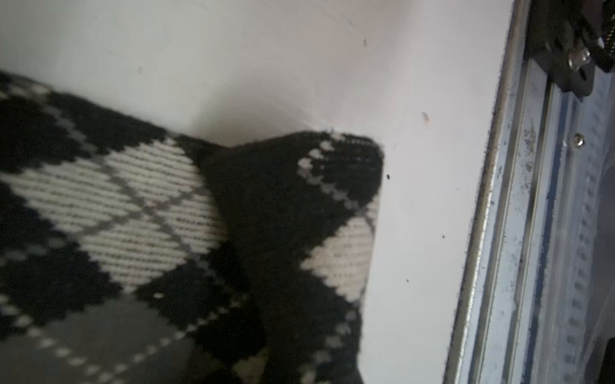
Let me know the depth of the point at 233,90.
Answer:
93 mm
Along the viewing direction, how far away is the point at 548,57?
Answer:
174 mm
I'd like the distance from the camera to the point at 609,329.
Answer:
222 mm
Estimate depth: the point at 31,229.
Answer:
61 mm
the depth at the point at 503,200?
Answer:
164 mm
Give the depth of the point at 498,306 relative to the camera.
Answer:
161 mm
